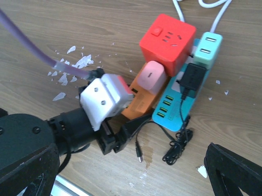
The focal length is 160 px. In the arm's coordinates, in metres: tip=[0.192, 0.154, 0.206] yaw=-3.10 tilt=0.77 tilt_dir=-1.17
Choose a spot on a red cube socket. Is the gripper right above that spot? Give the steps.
Red cube socket: pixel (167, 40)
Going straight down, the gripper lands at: (168, 144)
Error right in the picture: about 0.018 m
Error up in the picture: about 0.141 m
Picture right, in the arm's axes = (cos(yaw), sin(yaw)) = (cos(-3.10), sin(-3.10)) = (-0.999, -0.042)
Picture up, in the arm's axes = (-sin(yaw), cos(yaw)) = (0.042, -0.999)
Move = error right * picture right + error up * picture up = 0.018 * (-0.999, -0.042) + 0.141 * (0.042, -0.999) = (-0.012, -0.142) m
Target = tip + move = (0.192, 0.154) + (-0.012, -0.142) = (0.180, 0.012) m
Length of the move = sqrt((-0.012)^2 + (-0.142)^2) = 0.143 m
Lined up (within 0.02 m)? 0.143 >= 0.02, so no
